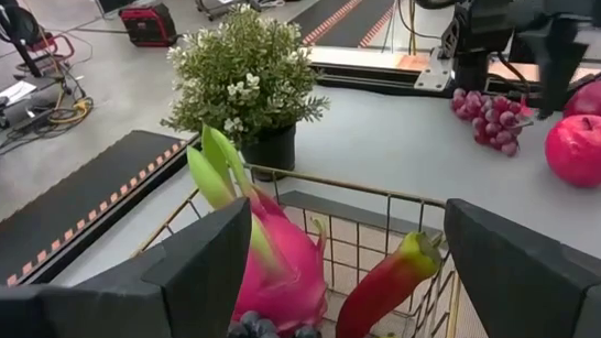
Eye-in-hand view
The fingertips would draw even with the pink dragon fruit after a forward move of 120 millimetres.
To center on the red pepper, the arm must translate right.
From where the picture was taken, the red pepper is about 264 millimetres away.
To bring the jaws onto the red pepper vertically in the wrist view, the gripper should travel 128 millimetres down.
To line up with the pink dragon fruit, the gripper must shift left.
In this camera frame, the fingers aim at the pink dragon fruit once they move down.
